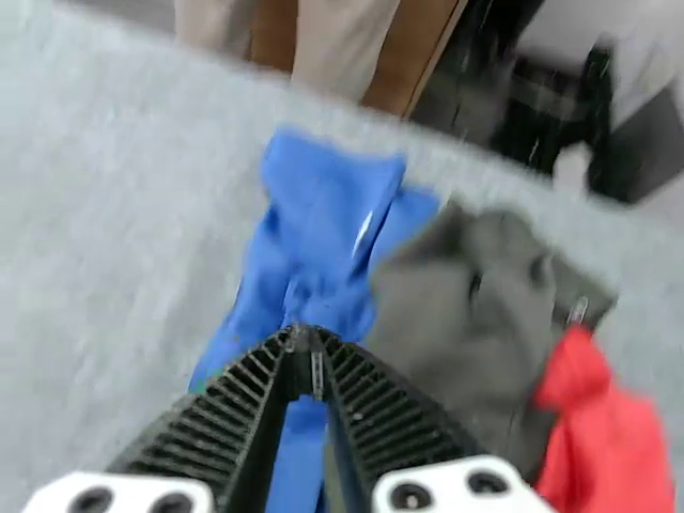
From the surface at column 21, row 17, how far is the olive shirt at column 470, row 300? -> 0.385 m.
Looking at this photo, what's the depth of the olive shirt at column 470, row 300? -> 0.281 m.
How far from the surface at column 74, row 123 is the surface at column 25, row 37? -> 0.090 m.
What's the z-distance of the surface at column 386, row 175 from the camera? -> 0.315 m.
